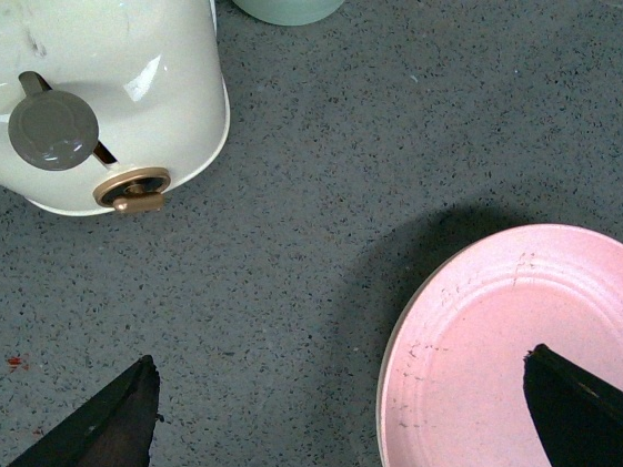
the pink plate @ (x=464, y=459) vertical offset from gripper line, tool frame:
6 in down
end effector lateral offset to the pink plate @ (x=464, y=459):
4 in right
fingertips to the pink plate @ (x=464, y=459) along approach axis:
4 in
